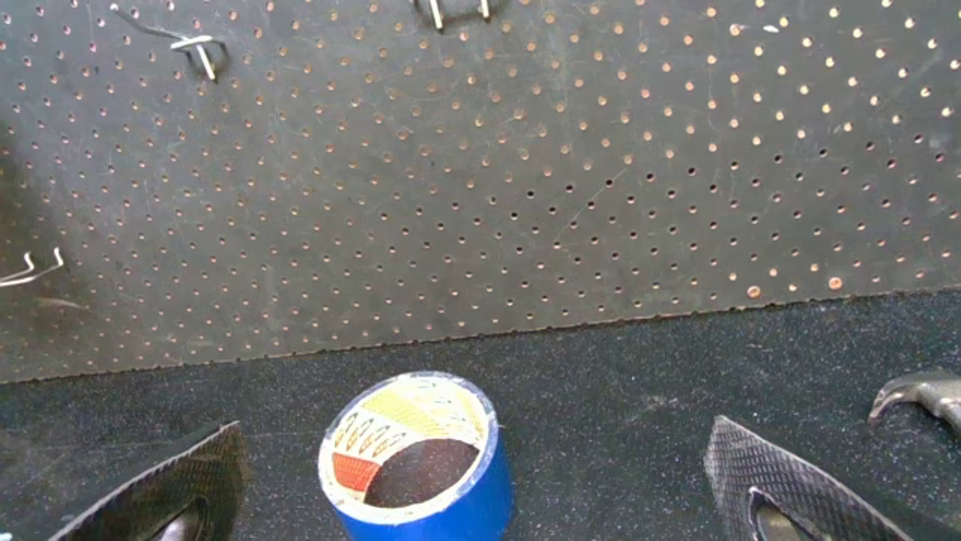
Give the distance from the end effector fingertips to the hammer located at 928,388. Give it in centimetres. Answer in JSON.
Answer: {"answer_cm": 26.9}
Lining up with the blue tape roll located at 466,516 — what's the left/right and up/down move for the gripper in centimetres? Answer in JSON. Use signs: + is right and up.
Answer: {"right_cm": -0.7, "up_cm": -11.7}
if the hand moves 8.5 centimetres straight ahead, does it still fall short of the blue tape roll located at 466,516
Answer in JSON.
Answer: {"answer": false}
